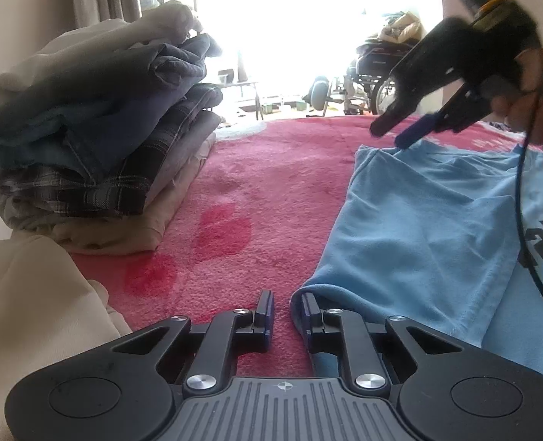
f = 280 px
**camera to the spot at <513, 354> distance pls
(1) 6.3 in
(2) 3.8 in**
2

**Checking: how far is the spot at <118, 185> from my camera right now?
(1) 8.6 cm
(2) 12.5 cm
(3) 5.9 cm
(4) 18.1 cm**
4

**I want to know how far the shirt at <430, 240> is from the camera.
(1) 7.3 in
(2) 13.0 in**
1

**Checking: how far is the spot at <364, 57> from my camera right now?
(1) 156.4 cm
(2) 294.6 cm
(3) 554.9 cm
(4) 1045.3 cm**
1

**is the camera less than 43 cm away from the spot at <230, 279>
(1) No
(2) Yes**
2

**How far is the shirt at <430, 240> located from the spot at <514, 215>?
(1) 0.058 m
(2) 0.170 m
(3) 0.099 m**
3

